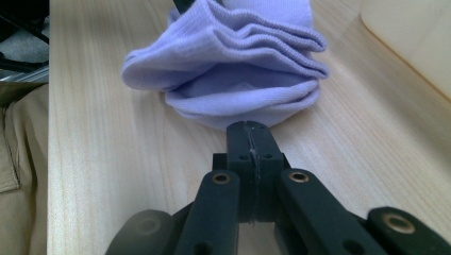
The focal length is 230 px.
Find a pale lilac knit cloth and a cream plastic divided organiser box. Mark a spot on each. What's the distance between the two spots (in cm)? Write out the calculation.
Pale lilac knit cloth: at (235, 71), depth ≈ 10.4 cm
Cream plastic divided organiser box: at (408, 23), depth ≈ 11.5 cm
Gap in the image plane ≈ 9.1 cm
Depth gap = 11.5 - 10.4 = 1.1 cm
Straight-line distance = sqrt(gap in the image plane^2 + depth gap^2) = sqrt(9.1^2 + 1.1^2) = 9.2 cm
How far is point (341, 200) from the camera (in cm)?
9.8
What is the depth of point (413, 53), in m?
0.119
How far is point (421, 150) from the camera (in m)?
0.104
